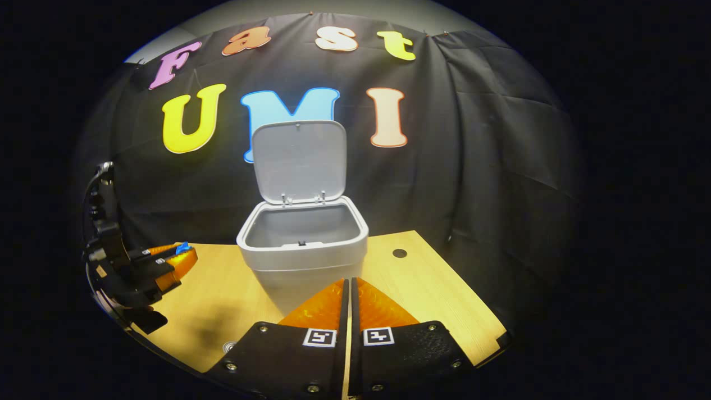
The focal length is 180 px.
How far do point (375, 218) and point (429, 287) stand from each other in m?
0.419

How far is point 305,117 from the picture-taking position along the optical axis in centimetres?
54.6

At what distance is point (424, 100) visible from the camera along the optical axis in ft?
2.170

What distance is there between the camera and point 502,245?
1.959ft

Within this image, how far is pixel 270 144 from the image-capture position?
1.002ft

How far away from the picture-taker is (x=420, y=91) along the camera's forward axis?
2.103 ft

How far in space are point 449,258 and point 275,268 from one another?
956 millimetres

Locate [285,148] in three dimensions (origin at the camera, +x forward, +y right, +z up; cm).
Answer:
(31.9, -13.8, 11.5)

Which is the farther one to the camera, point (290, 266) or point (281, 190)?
point (281, 190)

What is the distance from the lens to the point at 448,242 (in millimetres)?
875

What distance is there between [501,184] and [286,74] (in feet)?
3.301

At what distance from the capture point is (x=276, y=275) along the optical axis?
0.716 ft

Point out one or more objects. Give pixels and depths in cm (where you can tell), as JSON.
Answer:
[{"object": "blue paper", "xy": [183, 247]}, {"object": "table", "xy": [422, 289], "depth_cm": 43.0}, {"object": "bin", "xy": [302, 244]}]

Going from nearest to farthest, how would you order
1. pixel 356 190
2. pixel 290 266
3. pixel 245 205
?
pixel 290 266 → pixel 245 205 → pixel 356 190

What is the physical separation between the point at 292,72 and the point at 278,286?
0.734m

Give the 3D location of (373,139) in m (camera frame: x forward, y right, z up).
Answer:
(0.660, 0.070, 0.267)

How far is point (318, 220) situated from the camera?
406 mm

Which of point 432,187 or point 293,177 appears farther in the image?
point 432,187
